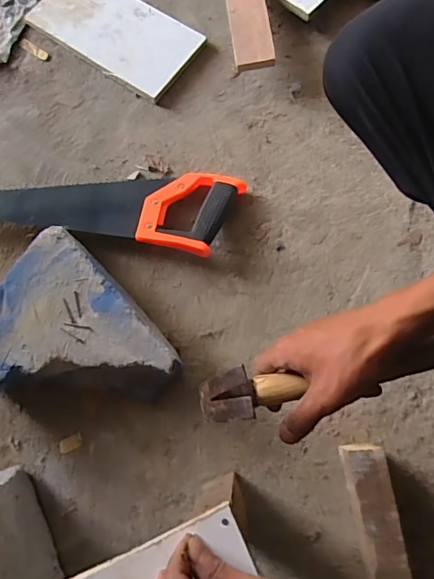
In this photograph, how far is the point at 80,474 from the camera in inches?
23.21

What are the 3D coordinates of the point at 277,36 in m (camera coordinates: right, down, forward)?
(0.095, -0.397, 0.691)

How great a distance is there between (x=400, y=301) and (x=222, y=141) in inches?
15.99

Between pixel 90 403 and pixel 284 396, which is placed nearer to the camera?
pixel 284 396

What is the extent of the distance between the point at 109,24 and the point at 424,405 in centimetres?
70.1

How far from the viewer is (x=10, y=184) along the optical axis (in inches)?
25.73

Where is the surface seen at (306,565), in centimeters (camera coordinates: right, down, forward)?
(9.7, 30.1, 56.5)

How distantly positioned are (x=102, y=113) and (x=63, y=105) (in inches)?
2.48

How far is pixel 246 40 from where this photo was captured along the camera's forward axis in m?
0.624

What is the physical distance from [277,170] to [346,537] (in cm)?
45.6

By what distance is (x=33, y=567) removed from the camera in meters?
0.508

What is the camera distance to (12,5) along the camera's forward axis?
706mm

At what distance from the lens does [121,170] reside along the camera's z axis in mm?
660

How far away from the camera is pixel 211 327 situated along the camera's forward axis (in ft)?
2.017

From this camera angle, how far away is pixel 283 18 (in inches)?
26.76

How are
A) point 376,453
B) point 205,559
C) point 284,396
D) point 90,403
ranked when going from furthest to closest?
1. point 90,403
2. point 376,453
3. point 284,396
4. point 205,559

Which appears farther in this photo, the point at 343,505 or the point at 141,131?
the point at 141,131

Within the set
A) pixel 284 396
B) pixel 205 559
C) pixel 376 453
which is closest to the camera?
pixel 205 559

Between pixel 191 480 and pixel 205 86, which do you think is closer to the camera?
pixel 191 480

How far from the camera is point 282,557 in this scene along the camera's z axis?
56.6 cm

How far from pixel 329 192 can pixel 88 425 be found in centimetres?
44.1

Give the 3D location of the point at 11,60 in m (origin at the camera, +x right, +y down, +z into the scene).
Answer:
(-0.329, -0.367, 0.693)

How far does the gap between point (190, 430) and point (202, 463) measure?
39mm
